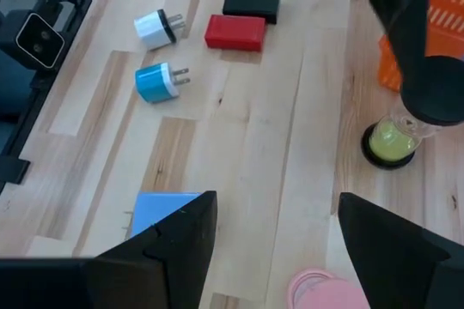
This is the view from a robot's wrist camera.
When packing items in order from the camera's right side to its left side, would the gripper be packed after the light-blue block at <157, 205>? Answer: no
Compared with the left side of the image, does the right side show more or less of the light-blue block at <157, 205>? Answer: less
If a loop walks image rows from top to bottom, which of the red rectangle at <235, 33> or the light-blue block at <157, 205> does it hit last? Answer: the light-blue block
